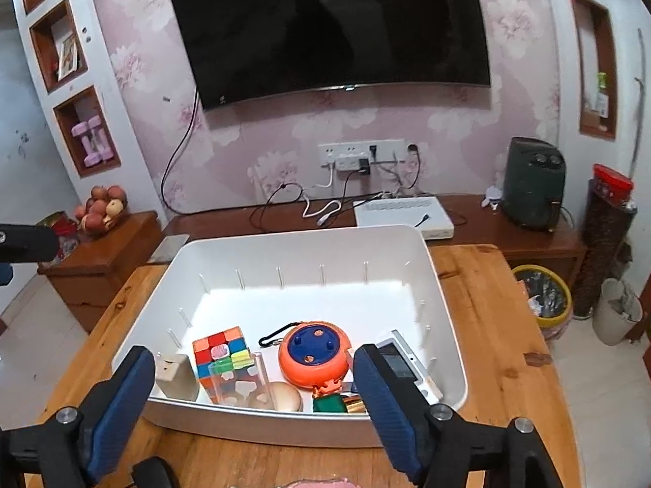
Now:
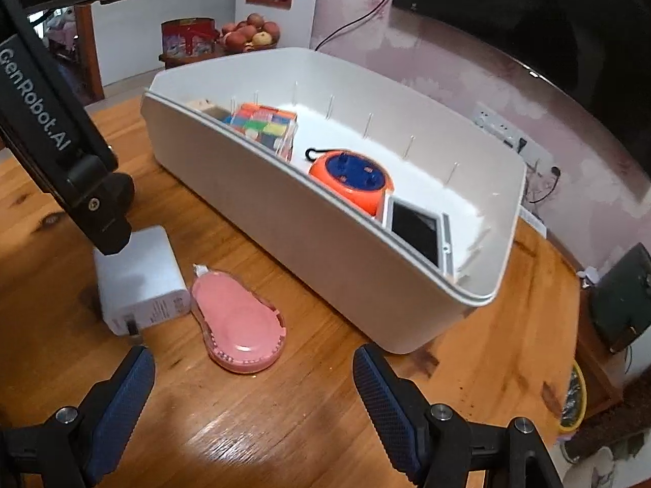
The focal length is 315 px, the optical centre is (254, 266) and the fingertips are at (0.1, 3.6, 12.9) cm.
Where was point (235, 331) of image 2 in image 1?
out of view
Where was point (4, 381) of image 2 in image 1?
out of view
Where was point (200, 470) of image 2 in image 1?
out of view
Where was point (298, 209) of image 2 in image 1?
[321, 428]
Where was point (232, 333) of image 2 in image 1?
out of view
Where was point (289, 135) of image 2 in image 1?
[252, 355]
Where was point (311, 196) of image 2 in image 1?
[323, 421]
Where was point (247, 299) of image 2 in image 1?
out of view
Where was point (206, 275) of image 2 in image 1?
out of view
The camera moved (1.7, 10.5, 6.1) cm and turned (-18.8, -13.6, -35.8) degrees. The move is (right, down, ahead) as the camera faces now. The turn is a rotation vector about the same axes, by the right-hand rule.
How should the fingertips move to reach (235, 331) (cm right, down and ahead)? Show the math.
In image 1: out of view, so can't triangulate
Depth by eye ~ 17.5 cm
Right of the camera = (x - centre x) * depth / focal length = (235 - 254) * 17.5 / 315 = -1.1 cm
Down from the camera = (y - centre y) * depth / focal length = (331 - 266) * 17.5 / 315 = 3.6 cm
Offset = (right, down, depth) - fingertips = (-1.1, 3.6, 17.5) - (0.1, 3.6, 12.9) = (-1.2, 0.0, 4.6) cm
Between the fingers? no
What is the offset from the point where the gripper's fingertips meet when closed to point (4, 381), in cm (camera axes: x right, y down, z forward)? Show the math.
In image 1: out of view, so can't triangulate
Depth by eye ~ 15.2 cm
Right of the camera ~ -17.0 cm
Down from the camera ~ 7.8 cm
Offset = (right, down, depth) - fingertips = (-17.0, 7.8, 15.2) - (0.1, 3.6, 12.9) = (-17.1, 4.2, 2.3) cm
Between the fingers? no
